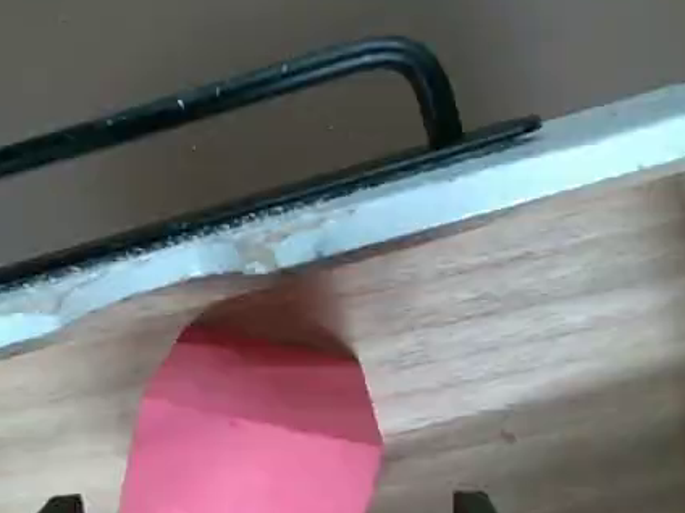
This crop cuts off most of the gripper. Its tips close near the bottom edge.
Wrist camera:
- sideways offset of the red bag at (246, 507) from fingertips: Left: 0.6 centimeters.
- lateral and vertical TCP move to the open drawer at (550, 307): Right: 8.8 centimeters / up: 3.8 centimeters.
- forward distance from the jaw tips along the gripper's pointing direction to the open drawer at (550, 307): 5.7 centimeters.
